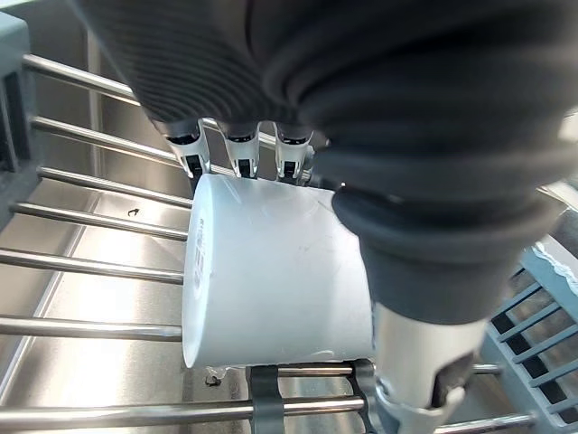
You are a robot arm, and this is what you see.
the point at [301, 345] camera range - 0.122 m
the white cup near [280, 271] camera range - 0.110 m
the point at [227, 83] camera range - 0.071 m
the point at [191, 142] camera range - 0.125 m
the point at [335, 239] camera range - 0.116 m
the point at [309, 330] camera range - 0.119 m
